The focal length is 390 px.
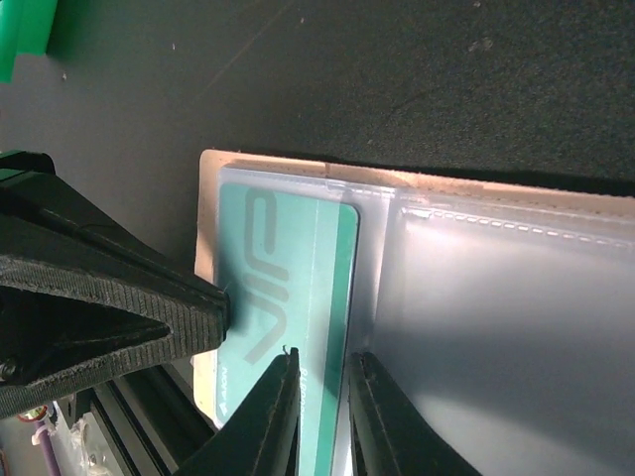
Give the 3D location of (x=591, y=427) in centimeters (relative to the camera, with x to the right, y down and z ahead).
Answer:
(4.9, 3.3, 6.8)

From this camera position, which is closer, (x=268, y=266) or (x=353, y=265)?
(x=353, y=265)

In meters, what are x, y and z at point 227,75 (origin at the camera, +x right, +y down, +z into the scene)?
(-0.031, -0.058, 0.138)

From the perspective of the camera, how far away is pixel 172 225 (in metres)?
0.17

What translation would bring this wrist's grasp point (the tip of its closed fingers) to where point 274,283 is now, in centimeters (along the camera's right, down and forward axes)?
(-1.4, -2.1, 1.6)

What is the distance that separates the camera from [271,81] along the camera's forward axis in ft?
0.40

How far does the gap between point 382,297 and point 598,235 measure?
1.74 inches

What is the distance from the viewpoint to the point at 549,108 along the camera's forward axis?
0.231 feet

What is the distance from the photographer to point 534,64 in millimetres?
72

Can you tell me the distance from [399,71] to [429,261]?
4.5cm

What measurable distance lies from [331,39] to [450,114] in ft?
0.14

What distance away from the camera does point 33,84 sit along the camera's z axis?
1.079 ft

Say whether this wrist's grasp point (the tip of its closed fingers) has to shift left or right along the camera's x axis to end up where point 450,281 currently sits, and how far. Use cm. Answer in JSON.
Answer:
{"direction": "right", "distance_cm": 2.6}

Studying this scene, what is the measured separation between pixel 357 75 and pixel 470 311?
0.06 metres

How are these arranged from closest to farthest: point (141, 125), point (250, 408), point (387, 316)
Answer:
point (250, 408) → point (387, 316) → point (141, 125)

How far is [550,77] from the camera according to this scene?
0.07m

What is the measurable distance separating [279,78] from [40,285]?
8.9 cm

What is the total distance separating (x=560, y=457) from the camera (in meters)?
0.07

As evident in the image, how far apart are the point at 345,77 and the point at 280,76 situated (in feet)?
0.09

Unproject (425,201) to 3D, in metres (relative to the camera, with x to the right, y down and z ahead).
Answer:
(0.024, -0.008, 0.082)

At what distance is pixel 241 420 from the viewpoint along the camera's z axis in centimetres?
6.1

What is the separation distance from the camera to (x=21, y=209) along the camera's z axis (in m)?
0.12

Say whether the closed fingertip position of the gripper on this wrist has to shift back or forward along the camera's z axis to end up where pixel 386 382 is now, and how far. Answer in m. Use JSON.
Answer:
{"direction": "back", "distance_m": 0.021}

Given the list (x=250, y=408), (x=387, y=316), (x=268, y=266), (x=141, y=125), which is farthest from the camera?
(x=141, y=125)

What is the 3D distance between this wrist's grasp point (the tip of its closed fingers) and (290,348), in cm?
1.7

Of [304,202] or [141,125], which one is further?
[141,125]

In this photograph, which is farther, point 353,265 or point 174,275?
point 174,275
